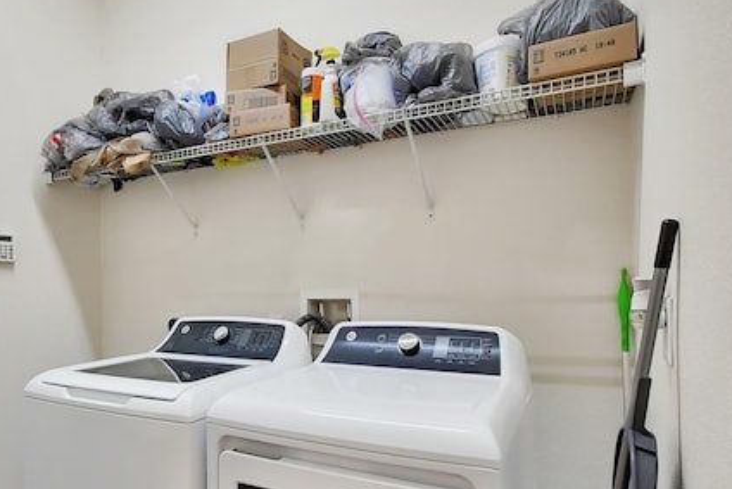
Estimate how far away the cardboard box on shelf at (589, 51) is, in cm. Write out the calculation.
Edges: (527, 67), (638, 40)
True span ≈ 31.2 cm
Span in pixels = sqrt((638 - 527)^2 + (67 - 40)^2) = 114 px
Focal length ≈ 500 px
Depth = focal length * true span / span in pixels = 500 * 31.2 / 114 = 136.8 cm
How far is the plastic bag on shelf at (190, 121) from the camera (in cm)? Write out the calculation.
Edges: (152, 124), (228, 124)
True span ≈ 31.3 cm
Span in pixels = 228 - 152 = 76 px
Depth = focal length * true span / span in pixels = 500 * 31.3 / 76 = 205.9 cm
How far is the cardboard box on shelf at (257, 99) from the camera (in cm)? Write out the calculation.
Edges: (225, 100), (297, 97)
True span ≈ 27.0 cm
Span in pixels = sqrt((297 - 225)^2 + (100 - 97)^2) = 72 px
Depth = focal length * true span / span in pixels = 500 * 27.0 / 72 = 187.5 cm
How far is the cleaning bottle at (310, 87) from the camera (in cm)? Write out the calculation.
Edges: (314, 50), (311, 124)
True span ≈ 26.8 cm
Span in pixels = sqrt((314 - 311)^2 + (124 - 50)^2) = 74 px
Depth = focal length * true span / span in pixels = 500 * 26.8 / 74 = 181.1 cm
